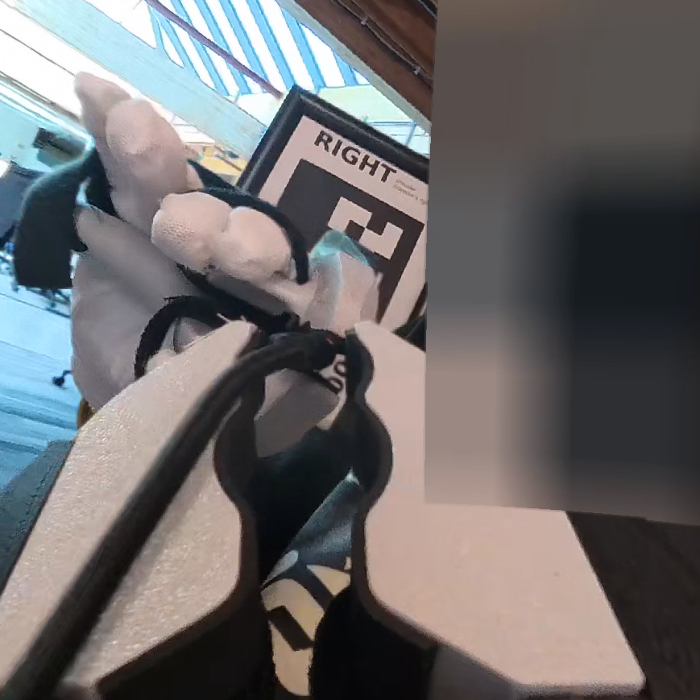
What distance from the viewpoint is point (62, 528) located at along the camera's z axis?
77 mm

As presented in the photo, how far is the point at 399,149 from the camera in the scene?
0.727 metres

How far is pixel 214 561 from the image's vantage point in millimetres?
74

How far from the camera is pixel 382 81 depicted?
497.8cm

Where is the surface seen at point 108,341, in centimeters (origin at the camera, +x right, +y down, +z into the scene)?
(-9.0, -0.3, 23.3)

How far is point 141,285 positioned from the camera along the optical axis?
0.718 feet

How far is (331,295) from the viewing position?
167 mm

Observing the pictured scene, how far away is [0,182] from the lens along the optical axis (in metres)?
2.207

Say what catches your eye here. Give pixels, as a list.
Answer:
- black USB cable (128, 519)

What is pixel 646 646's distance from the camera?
0.220 ft
